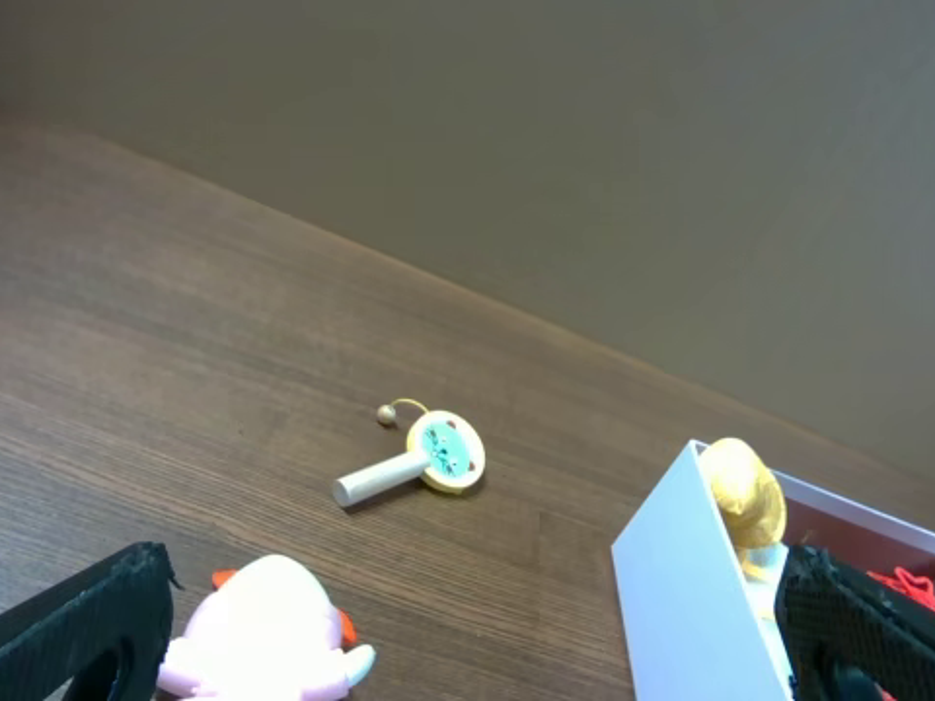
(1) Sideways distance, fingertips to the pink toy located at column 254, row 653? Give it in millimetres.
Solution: left: 74 millimetres
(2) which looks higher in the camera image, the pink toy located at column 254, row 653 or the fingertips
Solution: the fingertips
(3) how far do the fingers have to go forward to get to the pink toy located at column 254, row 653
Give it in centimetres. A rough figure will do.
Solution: 7 centimetres
